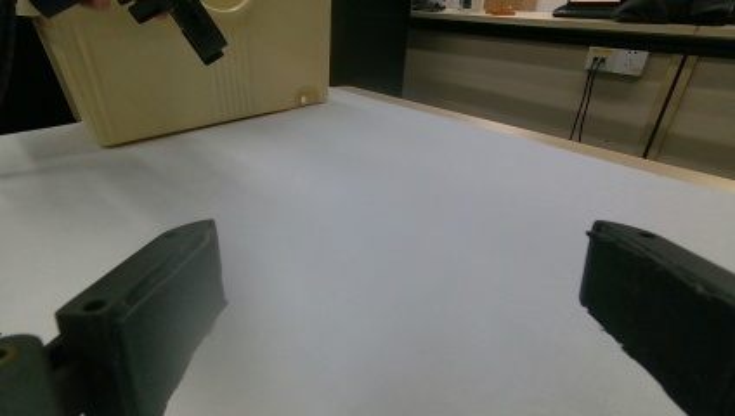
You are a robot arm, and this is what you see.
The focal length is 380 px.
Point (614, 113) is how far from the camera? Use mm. It's about 1348mm away.
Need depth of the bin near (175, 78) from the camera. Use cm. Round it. Estimated at 44cm.
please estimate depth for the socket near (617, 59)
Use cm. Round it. Its depth is about 126cm.
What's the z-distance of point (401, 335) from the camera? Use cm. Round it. Close to 20cm.
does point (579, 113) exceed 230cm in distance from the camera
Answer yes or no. No
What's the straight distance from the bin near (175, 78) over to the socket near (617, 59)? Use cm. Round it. They're about 139cm apart.
